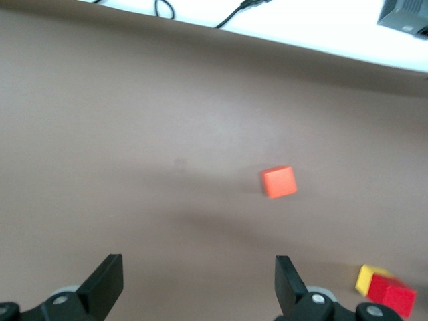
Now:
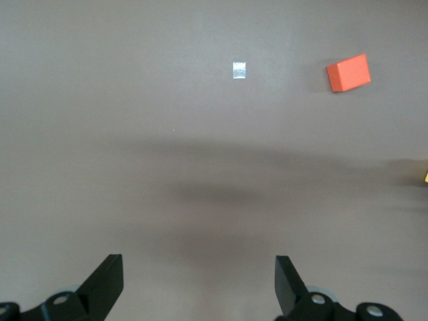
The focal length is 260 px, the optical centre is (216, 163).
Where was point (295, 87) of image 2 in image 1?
[232, 186]
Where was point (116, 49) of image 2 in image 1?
[68, 135]
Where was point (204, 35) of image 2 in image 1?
[150, 131]
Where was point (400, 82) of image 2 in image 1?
[328, 190]
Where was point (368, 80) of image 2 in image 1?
[295, 189]
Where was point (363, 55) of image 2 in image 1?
[290, 168]
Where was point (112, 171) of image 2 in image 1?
[46, 248]
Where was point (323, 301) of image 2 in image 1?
on the gripper
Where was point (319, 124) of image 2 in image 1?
[254, 222]
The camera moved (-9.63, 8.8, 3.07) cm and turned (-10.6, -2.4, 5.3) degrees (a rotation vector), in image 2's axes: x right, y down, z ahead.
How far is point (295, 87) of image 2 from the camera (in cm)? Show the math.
In image 1: (232, 186)
Lens distortion: small
Corrected for the turn = (232, 186) rotated by (10.6, 2.4, -5.3) degrees = (243, 136)
Parallax in x = 243 - 295 = -52 px
Pixels from centre = 243 - 216 = 27 px
Depth = (focal length × move right - pixels from centre × move ahead) / parallax = (260 × (-9.63) - 27 × 3.07) / (-52) = (-2503.8 - 82.89) / (-52) = -2586.69 / (-52) = 49.7 cm
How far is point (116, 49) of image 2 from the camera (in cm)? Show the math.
In image 1: (68, 135)
Lens distortion: small
Corrected for the turn = (68, 135) rotated by (10.6, 2.4, -5.3) degrees = (73, 100)
Parallax in y = 100 - 49 = 51 px
Pixels from centre = 100 - 163 = -63 px
Depth = (focal length × move down - pixels from centre × move ahead) / parallax = (260 × 8.8 - (-63) × 3.07) / 51 = (2288 - (-193.41)) / 51 = 2481.41 / 51 = 48.7 cm
